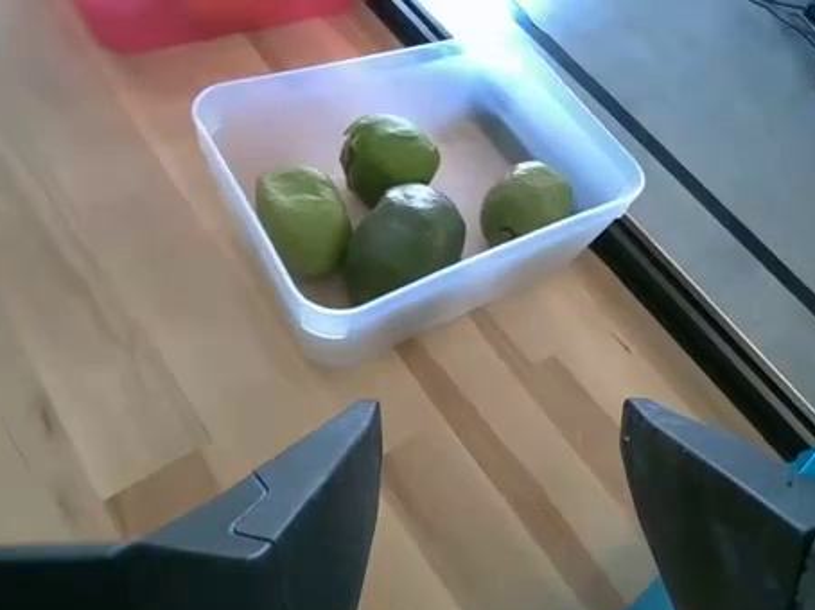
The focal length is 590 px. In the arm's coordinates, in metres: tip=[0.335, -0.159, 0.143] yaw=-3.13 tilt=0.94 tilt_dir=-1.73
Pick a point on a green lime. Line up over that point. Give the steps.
Green lime: at (300, 212)
Spot straight below the gripper: (397, 567)
Gap right in the image ~ -0.057 m
Gap up in the image ~ 0.139 m
Image right, in the arm's axes = (cos(yaw), sin(yaw)) = (cos(-3.13), sin(-3.13)) = (-1.000, -0.012)
Image up, in the arm's axes = (-sin(yaw), cos(yaw)) = (0.012, -1.000)
Move = gap right * image right + gap up * image up = -0.057 * (-1.000, -0.012) + 0.139 * (0.012, -1.000) = (0.059, -0.138) m
Target = tip + move = (0.335, -0.159) + (0.059, -0.138) = (0.394, -0.297) m
Length of the move = sqrt(0.059**2 + (-0.138)**2) = 0.150 m
Lined up already (within 0.02 m)? 0.150 >= 0.02, so no
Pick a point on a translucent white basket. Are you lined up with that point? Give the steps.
Translucent white basket: at (501, 115)
Spot straight below the gripper: (397, 567)
Gap right in the image ~ 0.044 m
Gap up in the image ~ 0.250 m
Image right, in the arm's axes = (cos(yaw), sin(yaw)) = (cos(-3.13), sin(-3.13)) = (-1.000, -0.012)
Image up, in the arm's axes = (-sin(yaw), cos(yaw)) = (0.012, -1.000)
Move = gap right * image right + gap up * image up = 0.044 * (-1.000, -0.012) + 0.250 * (0.012, -1.000) = (-0.041, -0.251) m
Target = tip + move = (0.335, -0.159) + (-0.041, -0.251) = (0.294, -0.410) m
Length of the move = sqrt((-0.041)**2 + (-0.251)**2) = 0.254 m
Lined up (within 0.02 m)? 0.254 >= 0.02, so no
